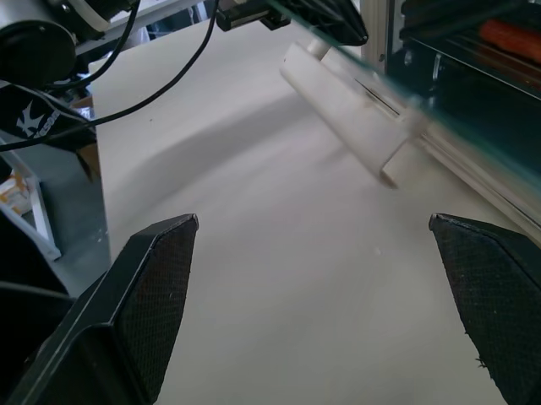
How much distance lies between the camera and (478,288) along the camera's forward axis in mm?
79

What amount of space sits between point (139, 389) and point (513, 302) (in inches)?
3.01

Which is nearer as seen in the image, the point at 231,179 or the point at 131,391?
the point at 131,391

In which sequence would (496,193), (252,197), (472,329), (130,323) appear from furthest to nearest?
(252,197) > (496,193) > (472,329) > (130,323)

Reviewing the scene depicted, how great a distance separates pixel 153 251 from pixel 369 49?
11.49 inches

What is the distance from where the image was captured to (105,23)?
300 mm

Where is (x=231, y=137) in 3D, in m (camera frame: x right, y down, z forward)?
(-0.042, -0.077, 0.399)

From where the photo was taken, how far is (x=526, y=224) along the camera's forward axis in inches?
7.77

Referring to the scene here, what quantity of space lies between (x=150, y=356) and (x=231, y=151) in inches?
12.88

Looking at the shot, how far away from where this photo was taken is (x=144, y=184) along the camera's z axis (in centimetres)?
38.1

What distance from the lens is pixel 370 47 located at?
295 mm

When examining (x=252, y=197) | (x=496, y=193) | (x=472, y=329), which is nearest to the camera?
(x=472, y=329)

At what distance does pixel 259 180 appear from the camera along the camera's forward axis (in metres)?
0.337

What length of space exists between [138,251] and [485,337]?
81mm

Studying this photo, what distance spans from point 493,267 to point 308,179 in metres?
0.250

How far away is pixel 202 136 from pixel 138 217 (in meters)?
0.132

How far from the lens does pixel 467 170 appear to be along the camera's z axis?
0.232 metres

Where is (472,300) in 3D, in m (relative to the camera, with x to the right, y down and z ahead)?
(0.051, 0.024, 0.082)

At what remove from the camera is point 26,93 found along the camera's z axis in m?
0.292

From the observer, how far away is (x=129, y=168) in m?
0.410

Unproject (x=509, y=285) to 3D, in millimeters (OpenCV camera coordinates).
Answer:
(50, 17, 68)

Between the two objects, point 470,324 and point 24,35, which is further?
point 24,35

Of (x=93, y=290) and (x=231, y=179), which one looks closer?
(x=93, y=290)
